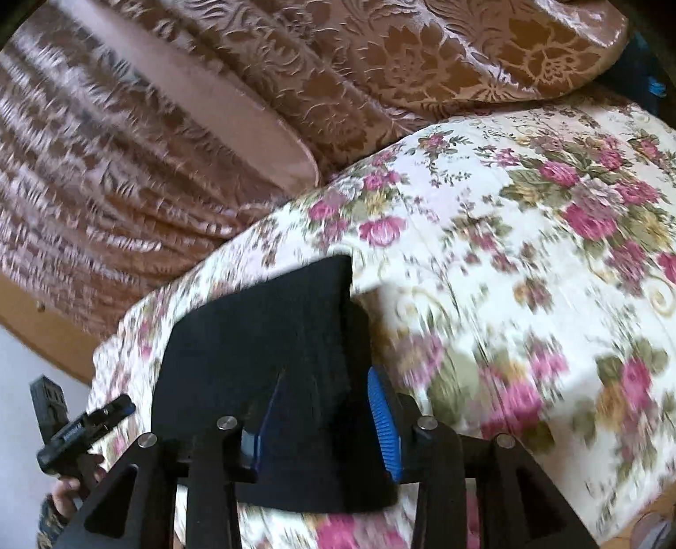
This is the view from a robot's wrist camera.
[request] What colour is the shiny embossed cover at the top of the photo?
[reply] Brown
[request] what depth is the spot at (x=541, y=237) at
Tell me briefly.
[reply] The spot at (x=541, y=237) sits 0.220m from the camera.
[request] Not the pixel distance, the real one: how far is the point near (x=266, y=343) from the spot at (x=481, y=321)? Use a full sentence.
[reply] The vector from the point near (x=266, y=343) to the spot at (x=481, y=321) has a length of 0.187m.
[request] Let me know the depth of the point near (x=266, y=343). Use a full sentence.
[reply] The point near (x=266, y=343) is at a depth of 0.222m.
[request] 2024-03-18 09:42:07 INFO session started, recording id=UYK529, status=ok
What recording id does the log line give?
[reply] The recording id is UYK529.
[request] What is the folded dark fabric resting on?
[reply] The flower-patterned sheet
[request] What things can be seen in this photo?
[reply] A folded piece of fabric, a floral sheet, a shiny patterned cover, gripper fingers, and a hand holding another device.
